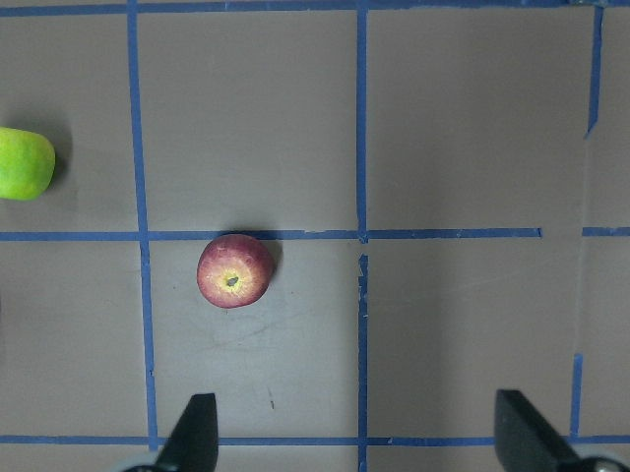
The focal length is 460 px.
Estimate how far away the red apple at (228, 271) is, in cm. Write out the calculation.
True size: about 7.5 cm
Edges: (197, 271), (274, 271)
Apparent size = 274 - 197 = 77 px
Depth = focal length * true size / apparent size = 460 * 7.5 / 77 = 44.8 cm
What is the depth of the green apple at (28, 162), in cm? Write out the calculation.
True size: about 6.8 cm
Edges: (28, 131), (28, 200)
Apparent size = 200 - 131 = 69 px
Depth = focal length * true size / apparent size = 460 * 6.8 / 69 = 45.3 cm
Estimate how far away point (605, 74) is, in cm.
46.4
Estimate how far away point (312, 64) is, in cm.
46.7
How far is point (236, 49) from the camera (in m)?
0.47
